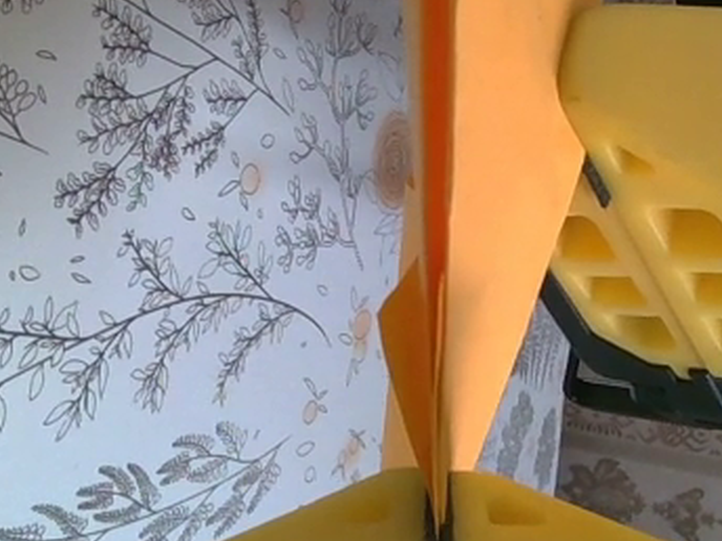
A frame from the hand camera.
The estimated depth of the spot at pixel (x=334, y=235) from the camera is 0.29 meters.
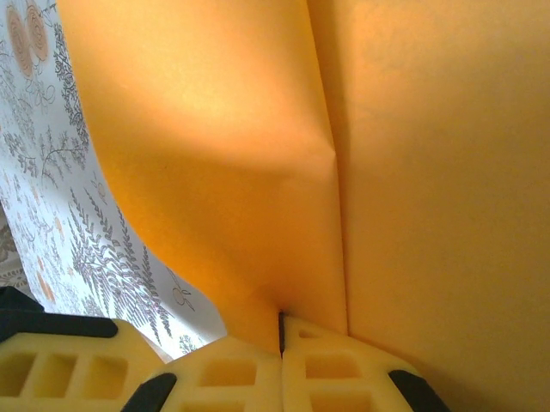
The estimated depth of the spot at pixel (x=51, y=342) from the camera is 0.09 meters.
